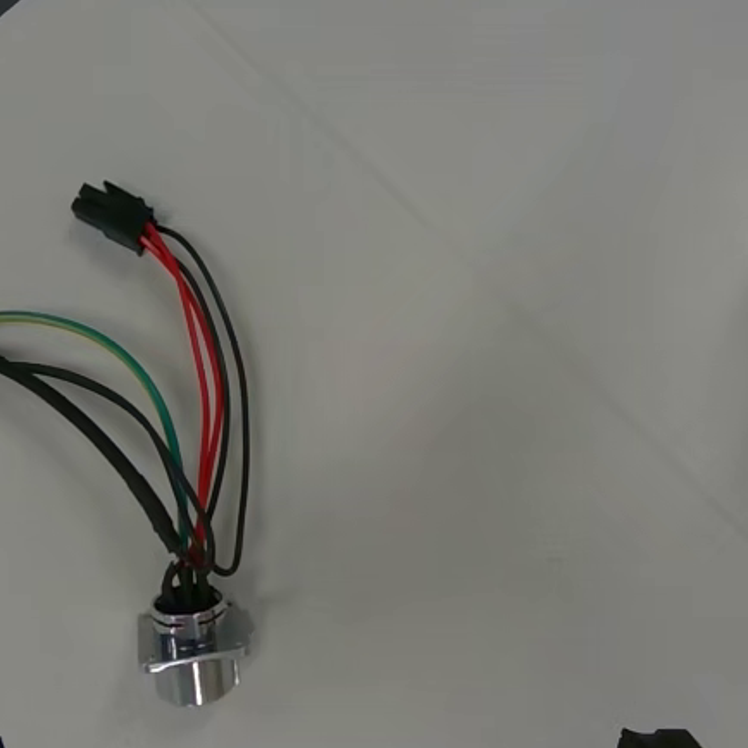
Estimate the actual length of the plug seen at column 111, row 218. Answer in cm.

2.6 centimeters

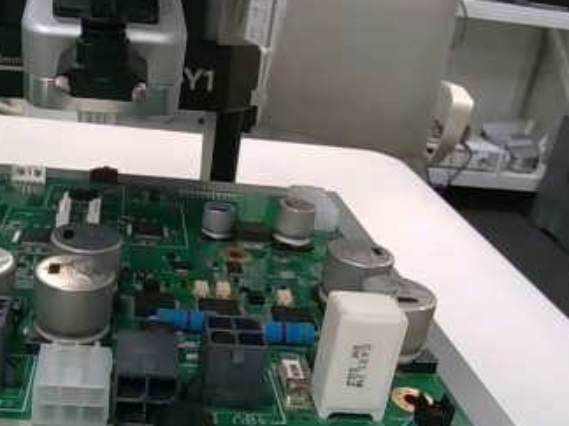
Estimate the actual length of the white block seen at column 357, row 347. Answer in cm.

2.5 centimeters

